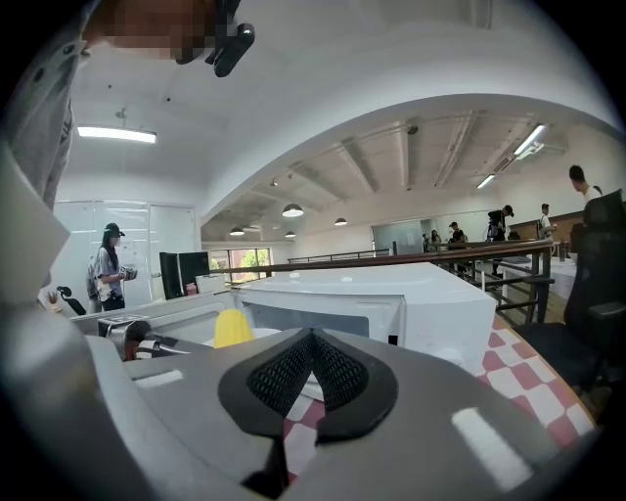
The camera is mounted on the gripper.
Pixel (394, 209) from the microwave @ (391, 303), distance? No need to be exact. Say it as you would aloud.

five hundred twenty-seven centimetres

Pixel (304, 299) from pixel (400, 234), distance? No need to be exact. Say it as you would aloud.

five hundred thirty-one centimetres

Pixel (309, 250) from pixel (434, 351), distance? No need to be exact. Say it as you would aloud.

five hundred three centimetres

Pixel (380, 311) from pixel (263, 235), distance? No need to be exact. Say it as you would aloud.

four hundred ninety-nine centimetres

